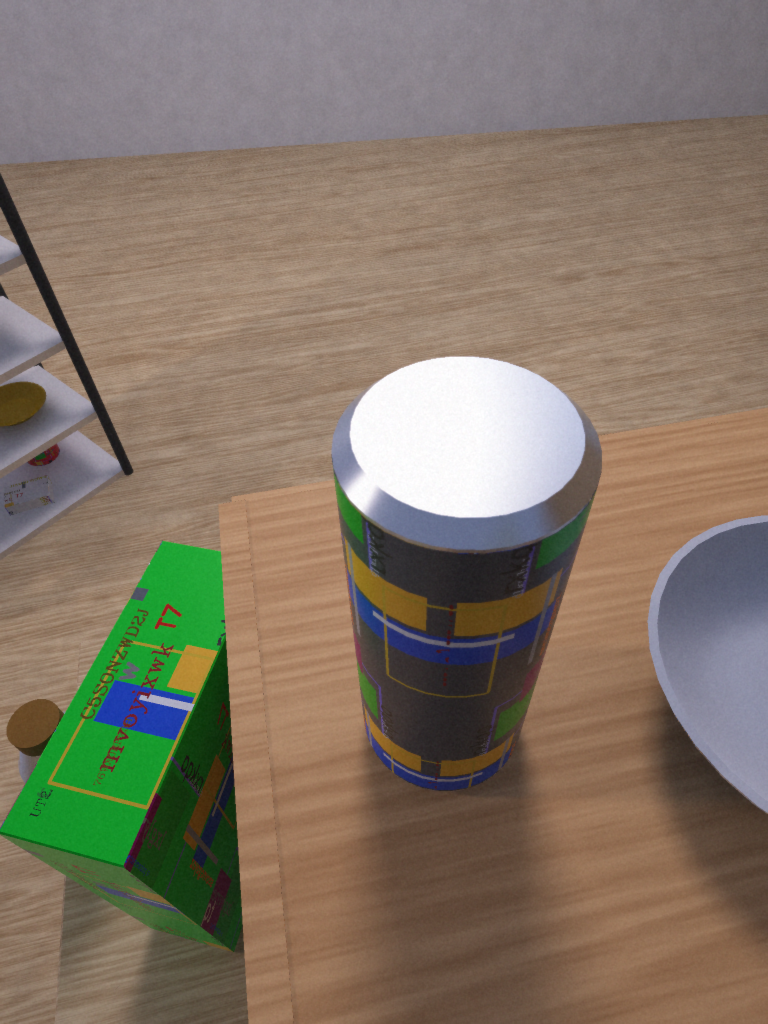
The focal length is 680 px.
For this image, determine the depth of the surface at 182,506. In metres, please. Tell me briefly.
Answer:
Its depth is about 1.511 m.
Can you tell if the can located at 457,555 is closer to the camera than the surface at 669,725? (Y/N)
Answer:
Y
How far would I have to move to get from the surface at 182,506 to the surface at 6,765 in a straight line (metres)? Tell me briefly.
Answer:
The distance is about 0.602 m.
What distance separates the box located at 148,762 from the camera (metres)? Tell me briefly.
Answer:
I'd say 0.299 m.
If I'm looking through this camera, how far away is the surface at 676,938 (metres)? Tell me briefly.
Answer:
Somewhere near 0.190 m.
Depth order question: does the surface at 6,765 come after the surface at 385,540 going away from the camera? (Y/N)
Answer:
Y
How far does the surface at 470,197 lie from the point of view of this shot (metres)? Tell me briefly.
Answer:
It's 2.420 m away.
